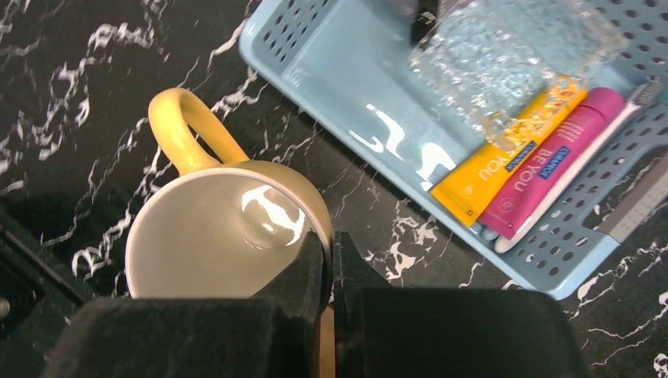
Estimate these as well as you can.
Q: Kindly provide the distance between the toothbrush near (602, 141) and the blue basket near (347, 94). (in cm) Return JSON.
A: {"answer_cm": 22}
Q: Kindly provide the distance between the yellow cup near (213, 245) and the toothpaste tubes near (497, 168). (in cm) Return JSON.
A: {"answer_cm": 24}
Q: Kindly provide the distance between the spot at pixel (403, 308) and the spot at pixel (637, 287). (in cm) Return JSON.
A: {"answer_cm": 40}
Q: Kindly provide the distance between the spot at pixel (637, 261) and the spot at pixel (481, 276). (in cm) Return JSON.
A: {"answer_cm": 14}
Q: Kindly provide the distance between the spot at pixel (572, 239) and the spot at pixel (150, 290). (in cm) Return JSON.
A: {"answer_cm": 28}
Q: What is the distance between the camera and the yellow cup near (213, 245)? (in cm) Return JSON.
A: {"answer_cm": 17}
Q: Need depth of the toothbrush near (602, 141) from the camera. (in cm) Return JSON.
A: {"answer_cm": 29}
Q: What's the distance from my viewpoint to the toothpaste tubes near (497, 168)? (in cm) Return JSON.
A: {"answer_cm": 29}
